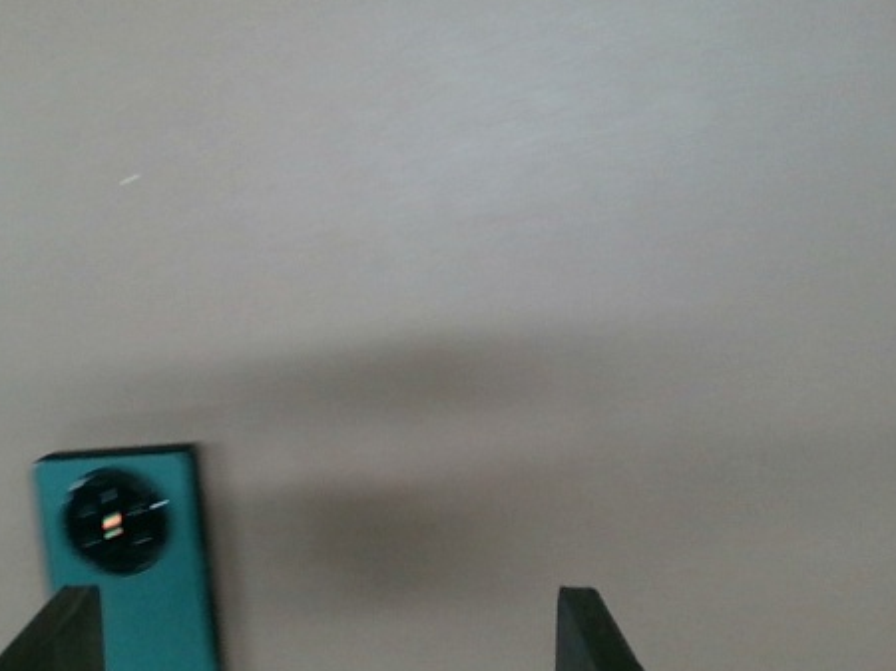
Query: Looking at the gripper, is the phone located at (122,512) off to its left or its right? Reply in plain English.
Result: Left, that's it.
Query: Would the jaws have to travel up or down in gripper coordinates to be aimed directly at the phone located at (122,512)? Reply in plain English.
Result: Shift down.
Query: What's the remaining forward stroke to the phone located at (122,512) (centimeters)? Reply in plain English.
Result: Something like 15.3 centimetres.
